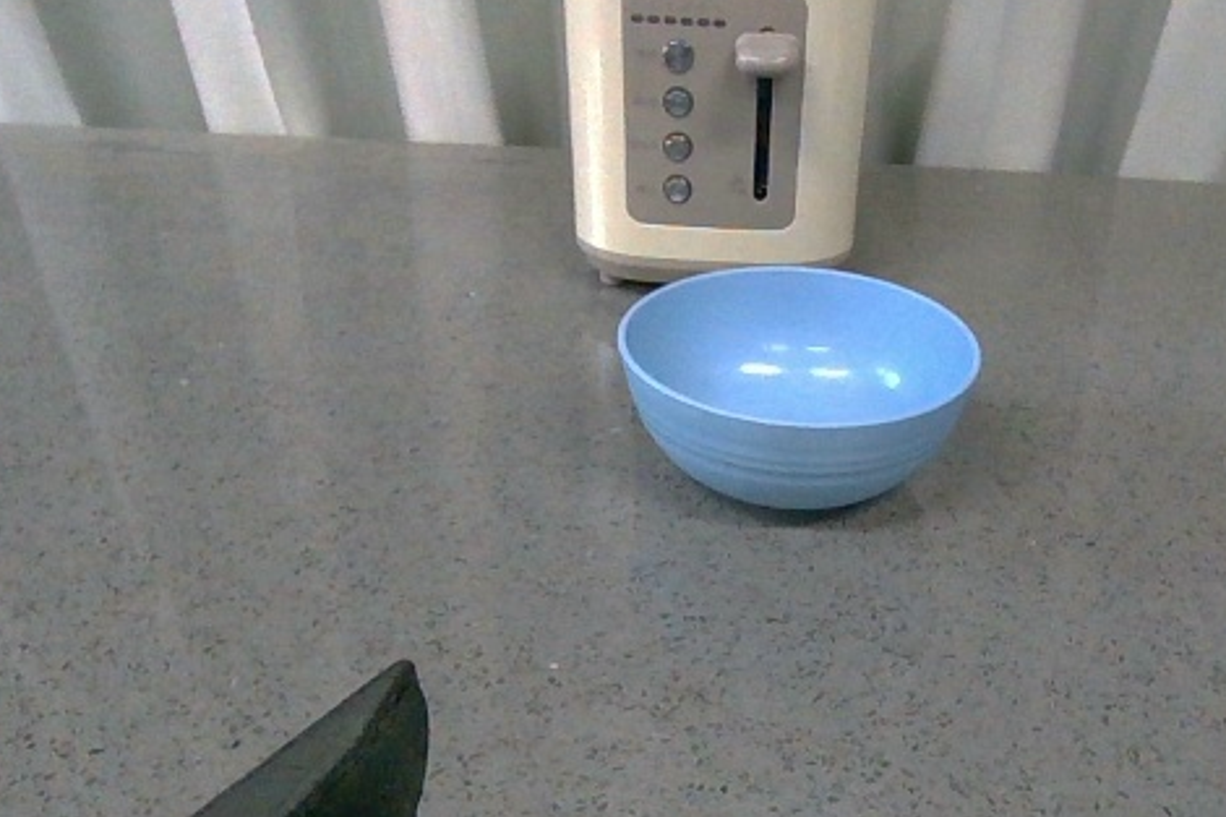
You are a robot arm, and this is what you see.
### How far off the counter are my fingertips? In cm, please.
Roughly 14.6 cm

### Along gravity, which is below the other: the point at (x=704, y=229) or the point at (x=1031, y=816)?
The point at (x=1031, y=816)

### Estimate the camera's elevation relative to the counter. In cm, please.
Roughly 21.7 cm

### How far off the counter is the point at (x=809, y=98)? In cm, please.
Roughly 11.3 cm

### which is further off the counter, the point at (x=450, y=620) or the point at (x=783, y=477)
The point at (x=783, y=477)

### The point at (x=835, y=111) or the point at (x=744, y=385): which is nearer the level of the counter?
The point at (x=744, y=385)

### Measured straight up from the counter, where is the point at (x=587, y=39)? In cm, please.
Roughly 13.4 cm

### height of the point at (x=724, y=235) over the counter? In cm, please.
Roughly 4.4 cm

